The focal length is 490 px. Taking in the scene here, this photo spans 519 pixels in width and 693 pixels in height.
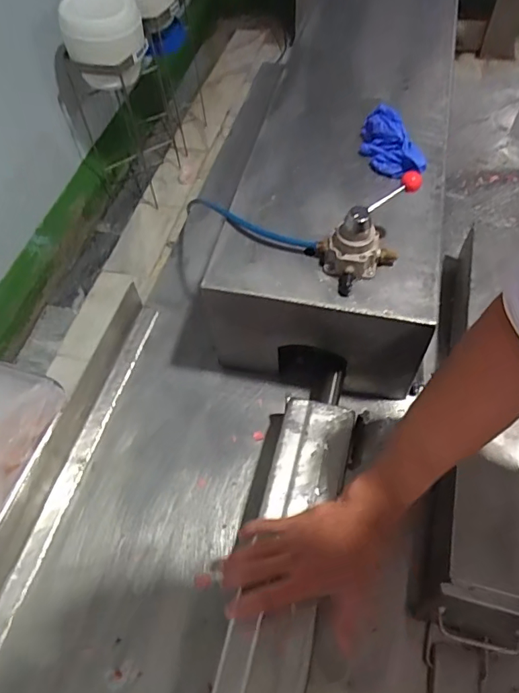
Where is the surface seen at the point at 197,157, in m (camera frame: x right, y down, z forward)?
(-0.299, -0.919, 2.391)

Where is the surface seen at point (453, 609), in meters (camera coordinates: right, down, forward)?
(0.217, 0.293, 0.550)

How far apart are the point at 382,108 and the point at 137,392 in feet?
1.893

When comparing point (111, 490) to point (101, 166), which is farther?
point (101, 166)

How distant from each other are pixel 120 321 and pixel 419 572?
58.9cm

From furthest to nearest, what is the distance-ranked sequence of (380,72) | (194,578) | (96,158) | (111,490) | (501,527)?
(96,158), (380,72), (111,490), (194,578), (501,527)

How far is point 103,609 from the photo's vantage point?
0.630m

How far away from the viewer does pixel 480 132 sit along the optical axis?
1.146 meters

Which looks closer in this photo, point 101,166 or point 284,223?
point 284,223

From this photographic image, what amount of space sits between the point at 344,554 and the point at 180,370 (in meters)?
0.429

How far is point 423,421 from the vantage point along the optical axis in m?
0.494

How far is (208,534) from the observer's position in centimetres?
67.7

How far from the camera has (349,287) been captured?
0.620 meters

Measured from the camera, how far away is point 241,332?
724mm

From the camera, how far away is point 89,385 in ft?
2.541

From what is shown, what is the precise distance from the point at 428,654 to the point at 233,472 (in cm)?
32.8

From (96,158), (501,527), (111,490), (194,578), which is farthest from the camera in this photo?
(96,158)

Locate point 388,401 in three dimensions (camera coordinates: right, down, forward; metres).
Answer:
(0.202, 0.085, 0.768)

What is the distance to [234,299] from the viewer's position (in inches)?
25.65

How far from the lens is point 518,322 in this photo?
0.440 metres

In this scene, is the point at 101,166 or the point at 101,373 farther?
the point at 101,166

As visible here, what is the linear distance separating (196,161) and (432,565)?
6.992 feet

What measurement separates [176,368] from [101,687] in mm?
440
